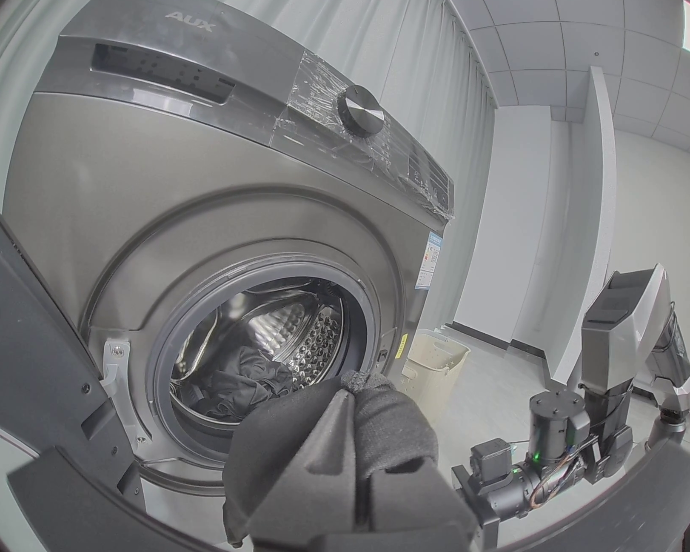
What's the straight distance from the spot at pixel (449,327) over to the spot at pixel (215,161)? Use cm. 264.5 centimetres
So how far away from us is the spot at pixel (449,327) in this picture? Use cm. 234.9 centimetres
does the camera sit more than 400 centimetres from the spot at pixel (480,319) no
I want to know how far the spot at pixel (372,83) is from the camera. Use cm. 82.7 centimetres
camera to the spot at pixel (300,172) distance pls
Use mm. 198 millimetres
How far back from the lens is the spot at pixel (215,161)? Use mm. 149 millimetres
